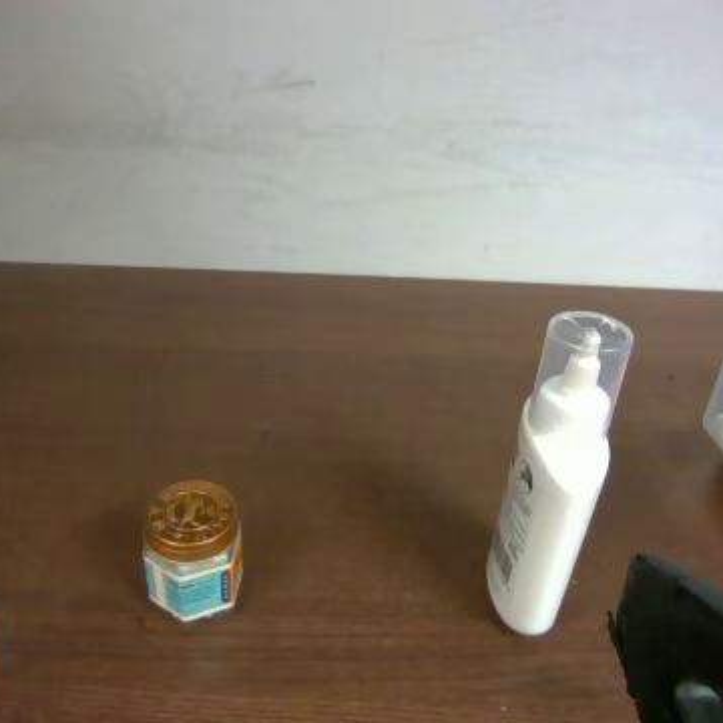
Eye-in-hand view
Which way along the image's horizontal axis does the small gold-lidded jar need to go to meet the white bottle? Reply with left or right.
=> right
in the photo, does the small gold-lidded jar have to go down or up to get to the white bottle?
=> up
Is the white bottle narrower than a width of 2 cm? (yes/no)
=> no
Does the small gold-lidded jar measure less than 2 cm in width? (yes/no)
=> no
